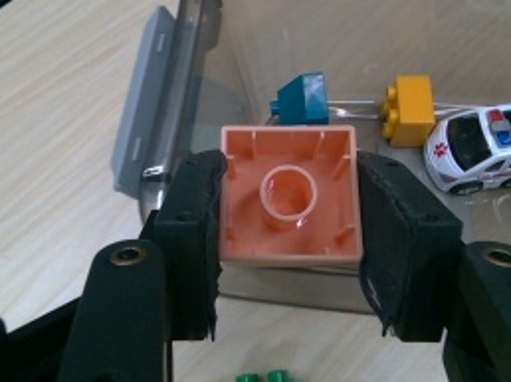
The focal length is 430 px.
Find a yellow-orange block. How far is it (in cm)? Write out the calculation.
Position in the image: (408, 109)
Edge pixels: (408, 76), (408, 147)
Size in the image = 147 − 76 = 71 px
True size ≈ 4.3 cm
Distance = focal length × true size / size in the image = 430 × 4.3 / 71 = 26.0 cm
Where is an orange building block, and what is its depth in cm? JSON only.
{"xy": [288, 194], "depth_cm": 11.3}
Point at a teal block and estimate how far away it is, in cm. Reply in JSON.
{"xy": [304, 99], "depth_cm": 25.4}
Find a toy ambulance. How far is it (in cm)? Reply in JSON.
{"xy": [494, 145], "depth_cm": 22.3}
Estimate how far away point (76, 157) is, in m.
0.300
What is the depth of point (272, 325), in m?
0.240
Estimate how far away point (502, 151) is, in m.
0.221
